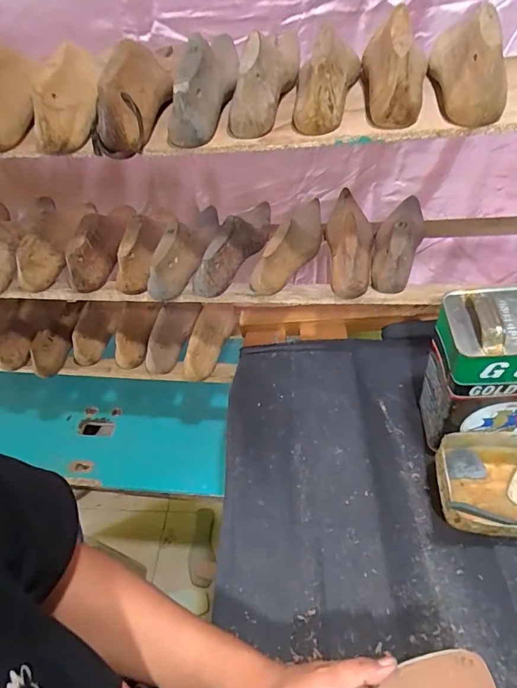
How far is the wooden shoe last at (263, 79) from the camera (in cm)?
52.0
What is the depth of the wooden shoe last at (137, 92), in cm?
53.8
